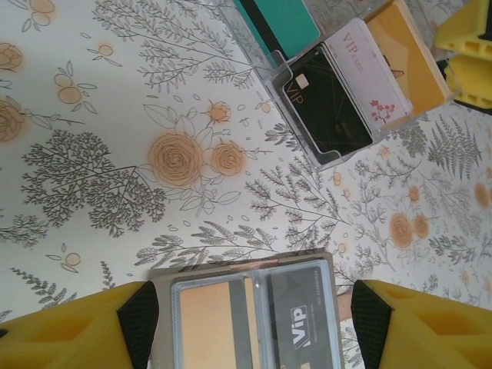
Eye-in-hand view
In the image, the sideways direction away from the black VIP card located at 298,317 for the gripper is left.
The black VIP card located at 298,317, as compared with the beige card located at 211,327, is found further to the right in the image.
